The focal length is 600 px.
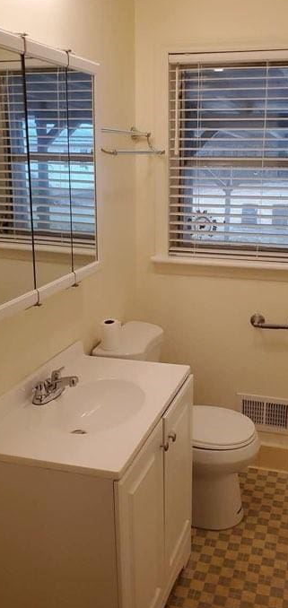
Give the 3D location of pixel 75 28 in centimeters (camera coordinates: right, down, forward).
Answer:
(-25, -99, 216)

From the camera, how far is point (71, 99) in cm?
198

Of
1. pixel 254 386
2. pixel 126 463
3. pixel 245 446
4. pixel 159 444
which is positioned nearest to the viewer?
pixel 126 463

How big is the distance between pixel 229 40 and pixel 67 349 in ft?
5.05

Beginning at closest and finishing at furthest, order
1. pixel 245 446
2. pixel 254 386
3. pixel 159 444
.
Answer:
pixel 159 444 < pixel 245 446 < pixel 254 386

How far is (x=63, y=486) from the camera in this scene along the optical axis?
1.56 meters

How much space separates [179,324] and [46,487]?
1556 millimetres

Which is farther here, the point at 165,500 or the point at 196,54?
the point at 196,54

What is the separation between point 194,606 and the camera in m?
2.17

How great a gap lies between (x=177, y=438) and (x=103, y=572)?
588mm

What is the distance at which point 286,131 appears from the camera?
2696 mm

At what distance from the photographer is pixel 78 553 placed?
62.9 inches

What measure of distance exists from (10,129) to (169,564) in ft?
5.00

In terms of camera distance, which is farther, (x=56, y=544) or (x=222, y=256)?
(x=222, y=256)

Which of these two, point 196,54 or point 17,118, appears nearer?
point 17,118

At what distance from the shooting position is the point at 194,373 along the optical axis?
10.1ft

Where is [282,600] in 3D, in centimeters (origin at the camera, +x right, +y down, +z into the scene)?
(51, 109, 218)

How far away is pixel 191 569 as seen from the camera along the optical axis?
236 cm

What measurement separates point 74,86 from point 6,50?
44cm

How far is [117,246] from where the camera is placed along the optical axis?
9.01 feet

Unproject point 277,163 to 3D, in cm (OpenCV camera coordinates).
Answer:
(61, -64, 274)

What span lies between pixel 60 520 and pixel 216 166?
6.02 ft

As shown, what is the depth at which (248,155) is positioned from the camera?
278 cm
